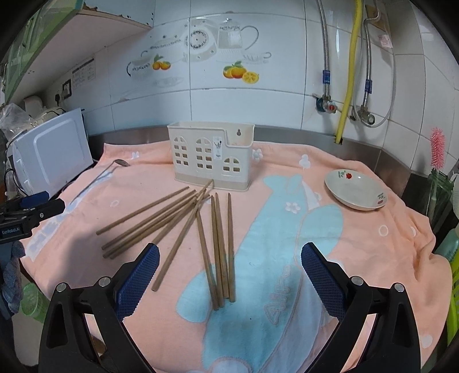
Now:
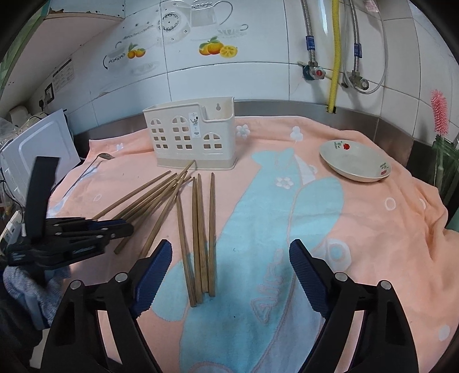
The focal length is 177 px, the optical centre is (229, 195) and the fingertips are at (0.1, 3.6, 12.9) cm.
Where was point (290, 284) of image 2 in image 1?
[296, 294]
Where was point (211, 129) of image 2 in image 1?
[232, 154]
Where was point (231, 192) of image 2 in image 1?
[247, 213]
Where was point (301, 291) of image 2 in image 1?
[307, 297]
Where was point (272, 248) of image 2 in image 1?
[282, 263]
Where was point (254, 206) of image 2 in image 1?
[266, 226]
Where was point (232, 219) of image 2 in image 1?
[248, 236]
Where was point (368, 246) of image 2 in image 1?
[361, 266]
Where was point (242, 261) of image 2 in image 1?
[257, 273]
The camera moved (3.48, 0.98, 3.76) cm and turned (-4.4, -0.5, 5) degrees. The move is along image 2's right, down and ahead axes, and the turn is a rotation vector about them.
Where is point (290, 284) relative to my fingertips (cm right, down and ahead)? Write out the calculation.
Match in image 1: (296, 294)
Lens distortion: too large to triangulate
Depth by eye ≈ 16.9 cm
Right of the camera ≈ 6.7 cm
Down from the camera ≈ 9.9 cm
From the fingertips = (right, down, depth) − fingertips = (6.7, 9.9, 16.9) − (0.1, 3.6, 12.9) = (6.6, 6.3, 4.0) cm
Between the fingers? no
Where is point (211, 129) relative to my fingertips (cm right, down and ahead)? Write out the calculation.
Match in image 1: (232, 154)
Lens distortion: too large to triangulate
Depth by eye ≈ 31.2 cm
Right of the camera ≈ -3.3 cm
Down from the camera ≈ -12.2 cm
From the fingertips = (right, down, depth) − fingertips = (-3.3, -12.2, 31.2) − (0.1, 3.6, 12.9) = (-3.4, -15.8, 18.3) cm
Between the fingers? no
